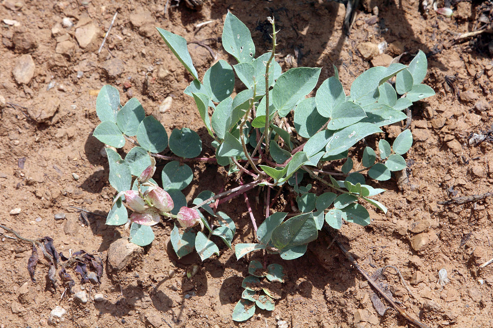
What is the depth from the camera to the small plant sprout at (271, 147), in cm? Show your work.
Opposite edges: (98, 93), (434, 93)
Physical span across the line of sight ≈ 21.1 cm
Span in pixels = 434 - 98 = 336 px
Focal length ≈ 1080 px
Distance = focal length * physical span / span in pixels = 1080 * 21.1 / 336 = 67.8 cm
